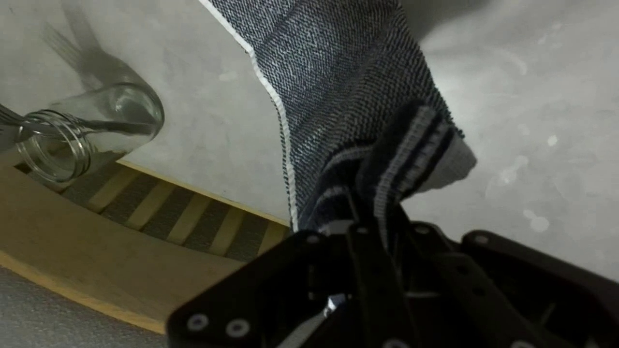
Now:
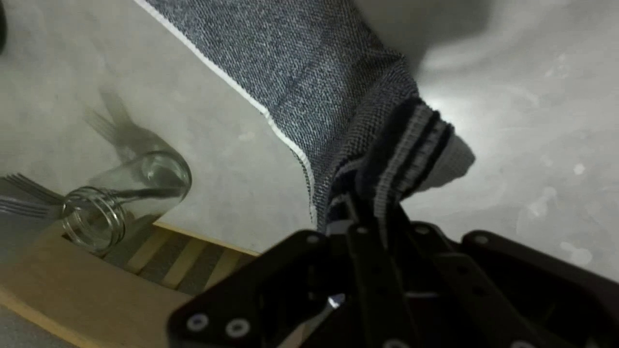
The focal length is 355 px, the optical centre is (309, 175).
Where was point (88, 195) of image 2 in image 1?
[51, 119]
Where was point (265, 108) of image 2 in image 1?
[250, 47]
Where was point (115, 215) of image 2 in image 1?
[80, 145]
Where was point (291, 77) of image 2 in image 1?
[281, 15]
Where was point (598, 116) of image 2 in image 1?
[579, 89]
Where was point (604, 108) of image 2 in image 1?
[585, 82]
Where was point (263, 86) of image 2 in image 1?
[251, 22]
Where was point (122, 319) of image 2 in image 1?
[81, 256]
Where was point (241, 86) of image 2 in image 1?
[226, 19]
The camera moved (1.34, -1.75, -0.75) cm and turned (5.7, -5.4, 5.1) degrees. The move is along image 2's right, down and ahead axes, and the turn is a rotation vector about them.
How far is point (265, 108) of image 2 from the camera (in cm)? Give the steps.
In image 1: (250, 47)
Lens distortion: small
Without the rotation = (250, 47) rotated by (-5.7, 5.4, -5.1) degrees = (276, 91)
Shift in y = 91 - 108 = -17 px
Pixels from centre = 91 - 175 = -84 px
Depth = (focal length * move down - pixels from centre * move ahead) / shift = (355 * (-1.75) - (-84) * (-0.75)) / (-17) = (-621.25 - 63) / (-17) = -684.25 / (-17) = 40.2 cm
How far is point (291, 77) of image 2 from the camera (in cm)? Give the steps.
In image 1: (281, 15)
Lens distortion: small
Without the rotation = (281, 15) rotated by (-5.7, 5.4, -5.1) degrees = (303, 58)
Shift in y = 58 - 77 = -19 px
Pixels from centre = 58 - 175 = -117 px
Depth = (focal length * move down - pixels from centre * move ahead) / shift = (355 * (-1.75) - (-117) * (-0.75)) / (-19) = (-621.25 - 87.75) / (-19) = -709 / (-19) = 37.3 cm
